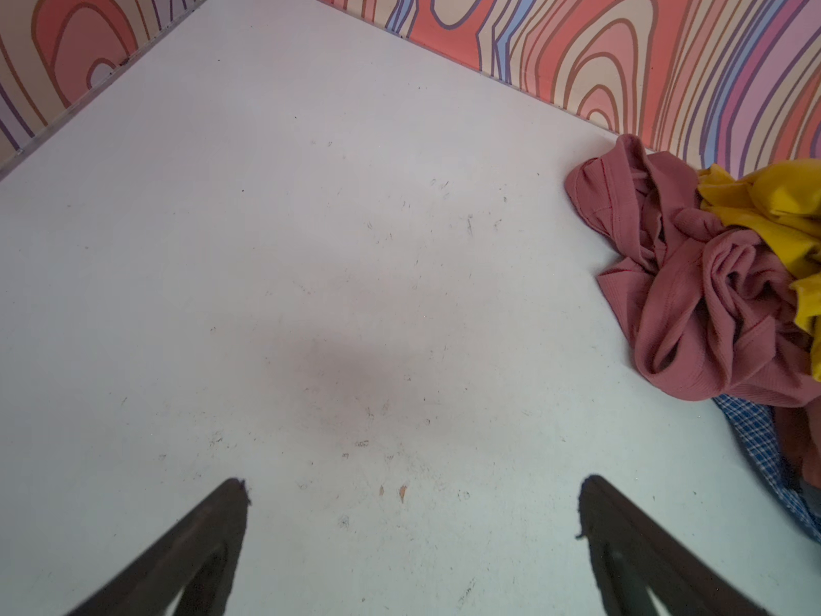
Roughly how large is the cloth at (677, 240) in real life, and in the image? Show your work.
Actual size ≈ 25.4 cm
Edges: (630, 135), (748, 399)
Size in pixels = √((748 - 630)² + (399 - 135)²) = 289 px
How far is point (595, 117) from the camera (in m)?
0.434
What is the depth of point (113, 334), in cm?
20.2
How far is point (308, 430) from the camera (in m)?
0.205
